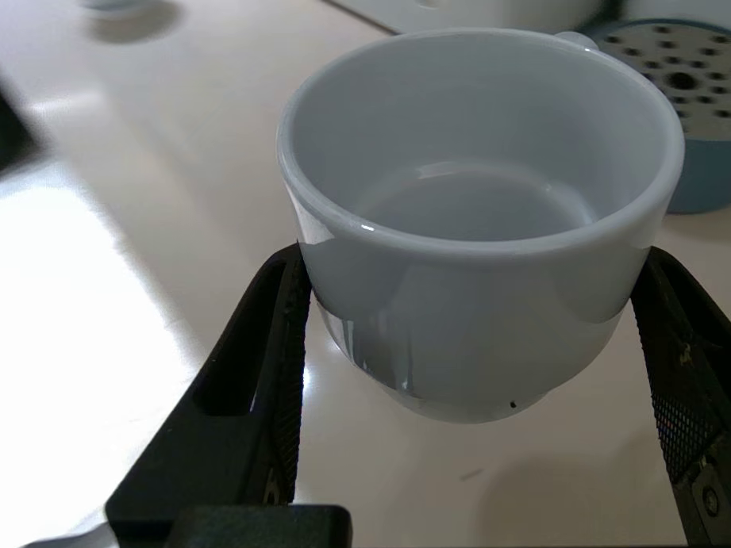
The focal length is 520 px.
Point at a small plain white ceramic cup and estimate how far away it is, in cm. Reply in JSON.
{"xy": [480, 143], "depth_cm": 13.5}
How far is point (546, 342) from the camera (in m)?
0.096
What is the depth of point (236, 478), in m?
0.068
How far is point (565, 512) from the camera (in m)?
0.199
